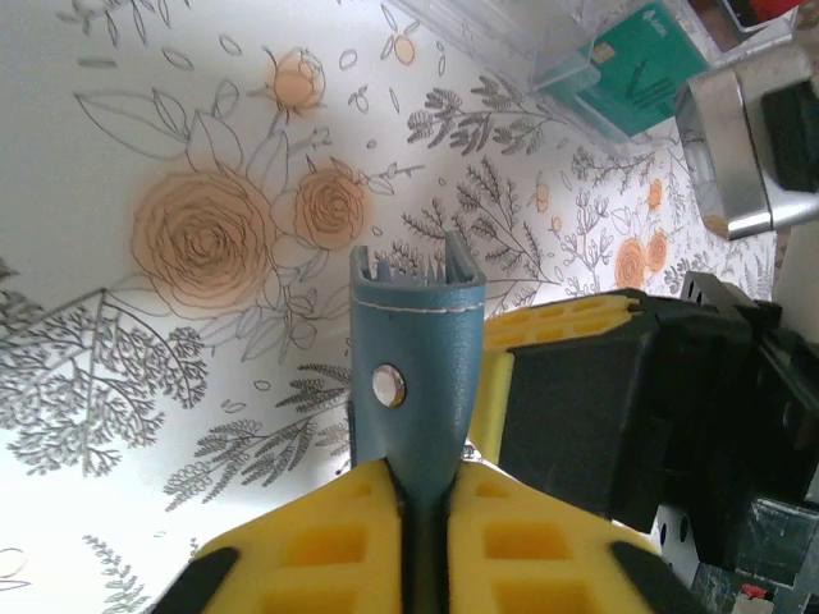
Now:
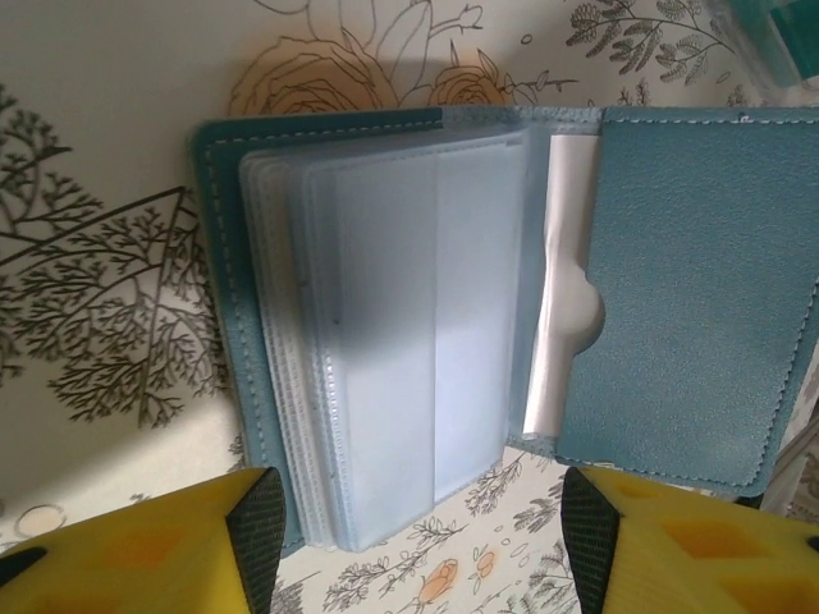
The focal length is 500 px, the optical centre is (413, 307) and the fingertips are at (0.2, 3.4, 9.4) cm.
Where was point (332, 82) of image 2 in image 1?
[213, 199]
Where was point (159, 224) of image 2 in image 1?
[88, 317]
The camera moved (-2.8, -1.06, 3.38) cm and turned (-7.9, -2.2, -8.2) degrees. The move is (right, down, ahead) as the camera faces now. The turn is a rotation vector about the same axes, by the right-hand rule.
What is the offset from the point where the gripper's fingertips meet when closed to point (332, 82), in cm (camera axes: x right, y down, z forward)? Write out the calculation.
Match in image 1: (213, 199)
Lens distortion: small
Without the rotation = (213, 199) rotated by (7.9, 2.2, 8.2) degrees = (249, 99)
Parallax in x = 249 - 332 = -83 px
Pixels from centre = 249 - 413 = -164 px
Depth = (focal length * move right - pixels from centre * move ahead) / parallax = (500 * (-2.8) - (-164) * 3.38) / (-83) = (-1400 - (-554.32)) / (-83) = -845.68 / (-83) = 10.2 cm
Right of the camera = (x - centre x) * depth / focal length = (332 - 413) * 10.2 / 500 = -1.7 cm
Down from the camera = (y - centre y) * depth / focal length = (82 - 307) * 10.2 / 500 = -4.6 cm
From the fingertips = (right, down, depth) - fingertips = (-1.7, -4.6, 10.2) - (0.2, 3.4, 9.4) = (-1.9, -8.0, 0.8) cm
If I closed now, would that point be between the fingertips? no
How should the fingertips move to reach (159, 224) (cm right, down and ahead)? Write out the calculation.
Match in image 1: (88, 317)
Lens distortion: small
Without the rotation = (88, 317) rotated by (7.9, 2.2, 8.2) degrees = (117, 204)
Parallax in x = 117 - 159 = -42 px
Pixels from centre = 117 - 413 = -296 px
Depth = (focal length * move right - pixels from centre * move ahead) / parallax = (500 * (-2.8) - (-296) * 3.38) / (-42) = (-1400 - (-1000.48)) / (-42) = -399.52 / (-42) = 9.5 cm
Right of the camera = (x - centre x) * depth / focal length = (159 - 413) * 9.5 / 500 = -4.8 cm
Down from the camera = (y - centre y) * depth / focal length = (224 - 307) * 9.5 / 500 = -1.6 cm
From the fingertips = (right, down, depth) - fingertips = (-4.8, -1.6, 9.5) - (0.2, 3.4, 9.4) = (-5.0, -5.0, 0.1) cm
If I closed now, would that point be between the fingertips? no
